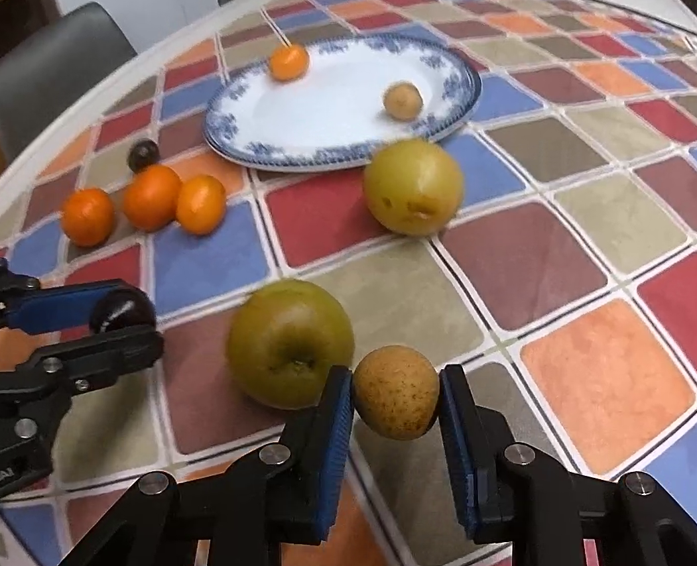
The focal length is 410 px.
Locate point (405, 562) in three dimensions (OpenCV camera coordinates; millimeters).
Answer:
(17, 100, 120)

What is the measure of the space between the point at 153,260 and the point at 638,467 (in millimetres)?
268

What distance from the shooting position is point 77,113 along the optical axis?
40.7 cm

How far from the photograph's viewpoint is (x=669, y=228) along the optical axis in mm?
187

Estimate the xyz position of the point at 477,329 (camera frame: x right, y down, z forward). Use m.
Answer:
(0.056, 0.021, 0.172)

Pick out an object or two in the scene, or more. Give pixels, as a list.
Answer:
- bench (58, 59)

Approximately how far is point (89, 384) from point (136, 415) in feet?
0.21

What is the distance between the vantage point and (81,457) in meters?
0.16

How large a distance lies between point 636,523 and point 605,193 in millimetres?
215

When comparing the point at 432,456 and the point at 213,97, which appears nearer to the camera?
the point at 432,456

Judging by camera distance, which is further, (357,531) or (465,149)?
(465,149)

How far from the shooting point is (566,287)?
176 millimetres

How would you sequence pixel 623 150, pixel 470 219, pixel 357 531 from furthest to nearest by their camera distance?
pixel 623 150
pixel 470 219
pixel 357 531

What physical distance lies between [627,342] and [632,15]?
0.63 meters

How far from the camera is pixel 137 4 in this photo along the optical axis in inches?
32.72

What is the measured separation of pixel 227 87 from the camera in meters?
0.32

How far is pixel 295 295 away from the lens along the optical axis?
14.1 centimetres

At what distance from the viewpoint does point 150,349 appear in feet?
0.45
